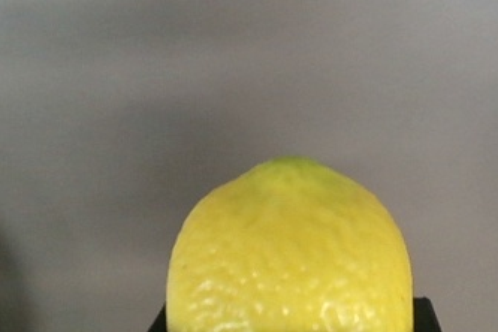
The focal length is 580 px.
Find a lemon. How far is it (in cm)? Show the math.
Location: (292, 286)
Opposite edges: (166, 311), (412, 311)
Size in the image = 412 − 166 = 246 px
Physical size ≈ 5.5 cm
Depth = focal length × physical size / size in the image = 580 × 5.5 / 246 = 13.0 cm
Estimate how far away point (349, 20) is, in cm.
27.7
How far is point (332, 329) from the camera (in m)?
0.117
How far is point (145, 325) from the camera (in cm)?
33.0
